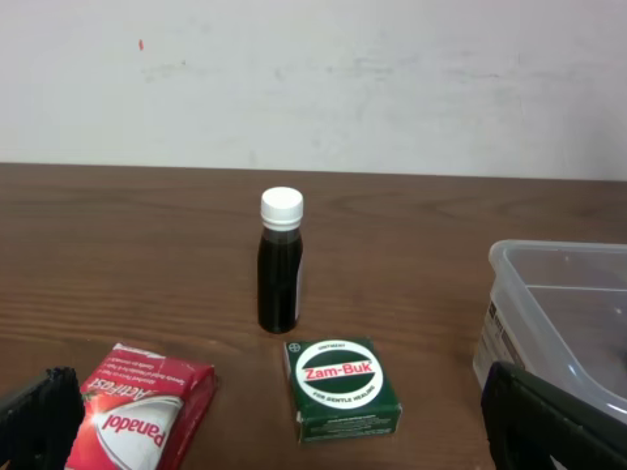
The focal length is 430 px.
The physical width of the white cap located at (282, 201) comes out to 1 inch.
